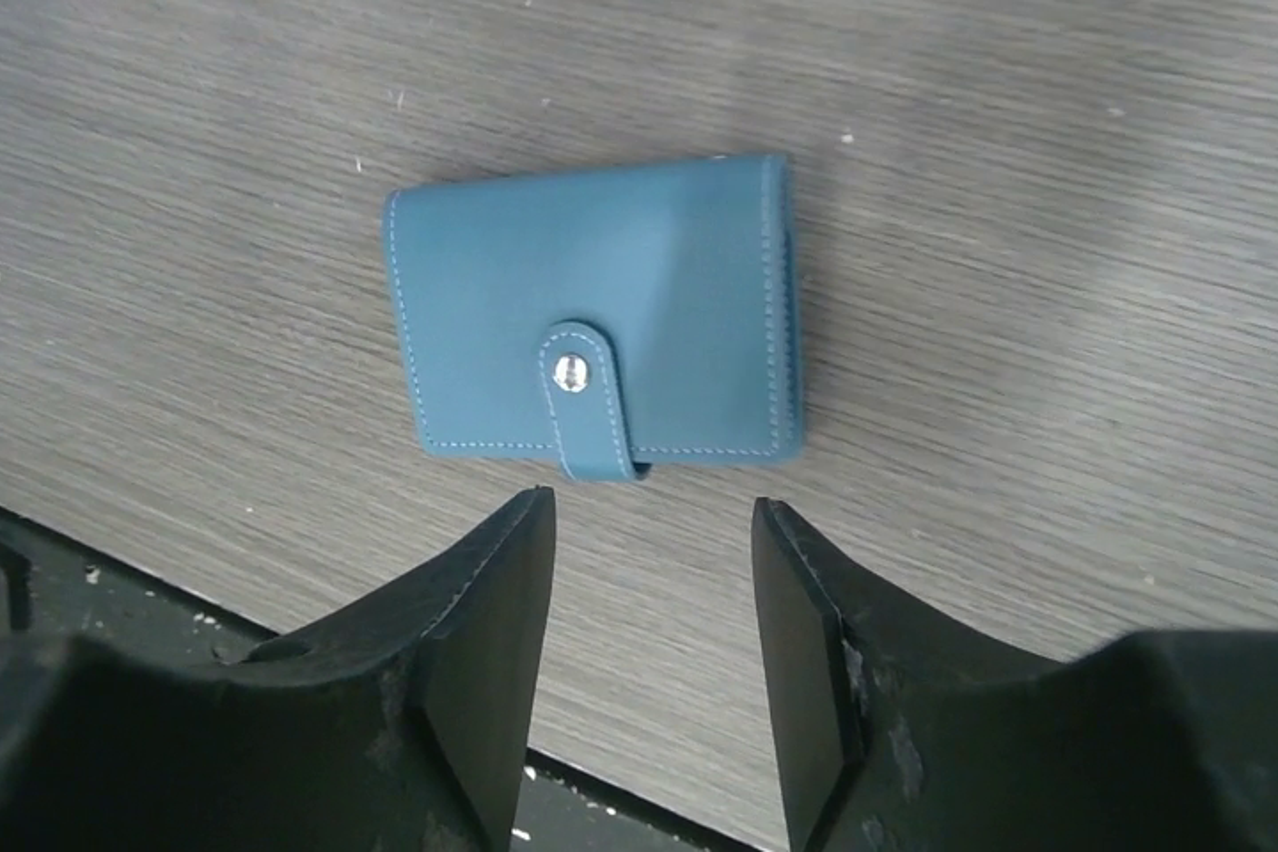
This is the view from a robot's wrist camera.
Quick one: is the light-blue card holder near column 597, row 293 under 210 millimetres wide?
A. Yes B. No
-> A
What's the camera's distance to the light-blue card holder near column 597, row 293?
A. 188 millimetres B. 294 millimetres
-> A
